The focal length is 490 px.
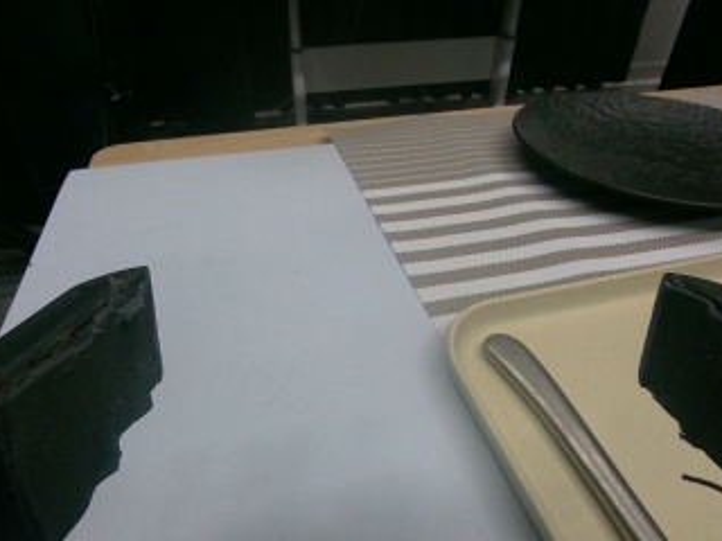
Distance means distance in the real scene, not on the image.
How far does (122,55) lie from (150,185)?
5.319 feet

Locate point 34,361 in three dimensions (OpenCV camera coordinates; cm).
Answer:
(-4.2, 1.2, 6.2)

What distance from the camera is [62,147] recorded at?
1.21 m

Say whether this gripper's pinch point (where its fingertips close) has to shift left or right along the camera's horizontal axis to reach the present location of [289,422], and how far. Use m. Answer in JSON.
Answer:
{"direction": "left", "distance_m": 0.037}

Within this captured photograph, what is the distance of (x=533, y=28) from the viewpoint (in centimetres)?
222.8

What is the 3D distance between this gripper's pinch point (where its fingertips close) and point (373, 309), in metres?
0.14

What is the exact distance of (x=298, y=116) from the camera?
5.501 ft

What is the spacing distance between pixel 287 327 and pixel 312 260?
56 mm

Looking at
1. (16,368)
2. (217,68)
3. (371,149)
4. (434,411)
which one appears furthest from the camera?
(217,68)

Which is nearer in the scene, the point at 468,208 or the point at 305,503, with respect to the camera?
the point at 305,503

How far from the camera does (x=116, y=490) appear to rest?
0.17 metres

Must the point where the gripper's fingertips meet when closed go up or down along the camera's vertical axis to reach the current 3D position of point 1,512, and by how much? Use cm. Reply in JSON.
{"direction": "down", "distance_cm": 2.2}

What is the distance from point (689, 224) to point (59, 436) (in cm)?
36.0

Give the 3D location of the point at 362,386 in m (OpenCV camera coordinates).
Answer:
(0.000, 0.050, 0.211)

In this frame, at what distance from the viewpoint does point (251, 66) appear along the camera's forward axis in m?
1.63

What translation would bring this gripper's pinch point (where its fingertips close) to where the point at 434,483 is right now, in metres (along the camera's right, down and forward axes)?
(0.018, 0.069, 0.063)

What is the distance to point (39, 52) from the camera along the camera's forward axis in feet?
3.59

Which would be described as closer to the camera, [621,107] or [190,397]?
[190,397]

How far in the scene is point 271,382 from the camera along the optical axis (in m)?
0.21

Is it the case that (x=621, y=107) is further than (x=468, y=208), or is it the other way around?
(x=621, y=107)

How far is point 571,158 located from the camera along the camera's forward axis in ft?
1.19

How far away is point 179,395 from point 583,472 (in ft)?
0.53

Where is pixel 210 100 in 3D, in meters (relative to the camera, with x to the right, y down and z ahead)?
(-0.514, -0.583, 1.667)

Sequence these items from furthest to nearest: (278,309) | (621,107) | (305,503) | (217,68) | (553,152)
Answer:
(217,68) → (621,107) → (553,152) → (278,309) → (305,503)

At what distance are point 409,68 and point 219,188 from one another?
1.58 meters

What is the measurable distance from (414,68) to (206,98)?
73.8 centimetres

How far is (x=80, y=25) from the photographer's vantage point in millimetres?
1155
